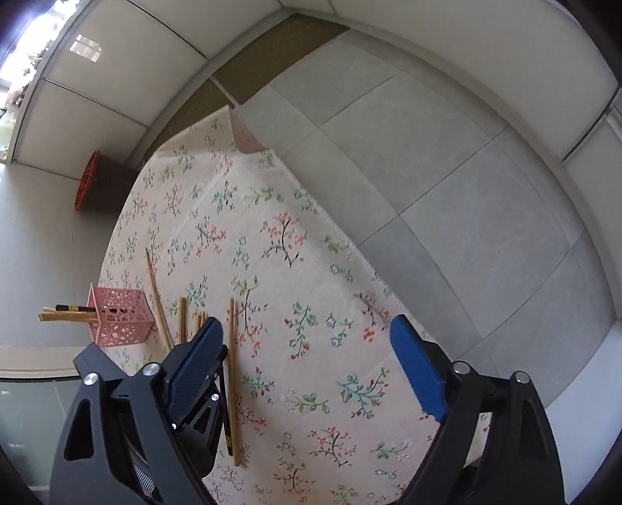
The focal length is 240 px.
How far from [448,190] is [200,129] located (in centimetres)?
48.9

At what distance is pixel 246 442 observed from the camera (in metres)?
0.223

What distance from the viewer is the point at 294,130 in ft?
1.828

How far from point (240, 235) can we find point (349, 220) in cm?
28.0

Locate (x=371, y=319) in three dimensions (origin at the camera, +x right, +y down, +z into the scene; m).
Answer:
(0.054, 0.052, 0.190)

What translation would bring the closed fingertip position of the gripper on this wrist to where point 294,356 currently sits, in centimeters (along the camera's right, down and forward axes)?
(-1.3, 5.7, 8.1)

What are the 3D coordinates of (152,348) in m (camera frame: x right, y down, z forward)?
(-0.251, 0.149, 0.312)

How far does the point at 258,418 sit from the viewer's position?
22.0 centimetres

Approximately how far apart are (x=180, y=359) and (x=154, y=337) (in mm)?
317

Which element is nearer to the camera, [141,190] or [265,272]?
[265,272]

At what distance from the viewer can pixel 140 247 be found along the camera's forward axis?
343 millimetres

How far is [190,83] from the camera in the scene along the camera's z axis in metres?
0.752

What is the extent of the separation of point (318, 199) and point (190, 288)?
0.333 metres

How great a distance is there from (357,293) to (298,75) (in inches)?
27.65

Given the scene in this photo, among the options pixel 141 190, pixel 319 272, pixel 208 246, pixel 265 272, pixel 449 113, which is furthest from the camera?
pixel 449 113

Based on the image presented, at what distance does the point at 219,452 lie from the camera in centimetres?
24.1

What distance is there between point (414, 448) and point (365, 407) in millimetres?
69

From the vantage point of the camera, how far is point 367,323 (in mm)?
189

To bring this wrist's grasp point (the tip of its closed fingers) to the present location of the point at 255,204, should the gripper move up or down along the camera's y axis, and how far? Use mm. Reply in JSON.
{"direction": "up", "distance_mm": 93}

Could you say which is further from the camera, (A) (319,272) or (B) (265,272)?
(B) (265,272)

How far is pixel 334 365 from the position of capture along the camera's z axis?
0.636ft

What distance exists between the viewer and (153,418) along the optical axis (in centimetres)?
4.6

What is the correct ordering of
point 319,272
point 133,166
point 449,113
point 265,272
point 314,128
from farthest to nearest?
1. point 133,166
2. point 314,128
3. point 449,113
4. point 265,272
5. point 319,272

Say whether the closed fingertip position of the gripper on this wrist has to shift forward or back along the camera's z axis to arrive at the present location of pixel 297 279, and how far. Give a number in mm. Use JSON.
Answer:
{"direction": "forward", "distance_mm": 88}

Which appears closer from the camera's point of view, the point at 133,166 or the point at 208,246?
the point at 208,246

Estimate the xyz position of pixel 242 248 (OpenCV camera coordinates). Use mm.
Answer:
(-68, -10, 249)

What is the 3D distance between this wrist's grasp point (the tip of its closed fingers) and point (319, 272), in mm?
84
